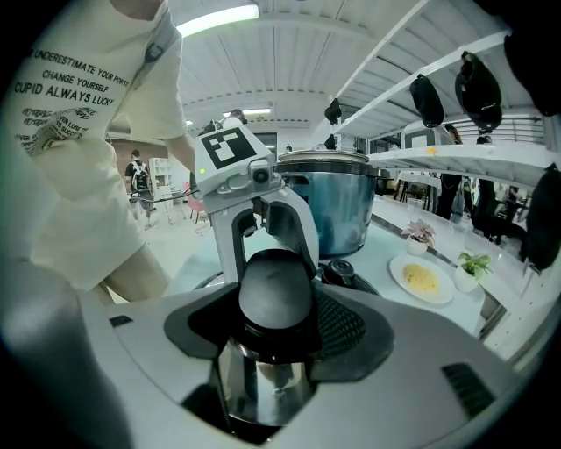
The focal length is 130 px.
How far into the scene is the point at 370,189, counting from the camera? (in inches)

8.6 in

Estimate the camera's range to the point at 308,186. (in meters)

0.210 m

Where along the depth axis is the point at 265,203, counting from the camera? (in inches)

6.5 in

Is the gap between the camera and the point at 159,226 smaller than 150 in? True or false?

True

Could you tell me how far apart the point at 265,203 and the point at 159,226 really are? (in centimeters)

347.6 cm

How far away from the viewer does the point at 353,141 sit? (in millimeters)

4481 mm

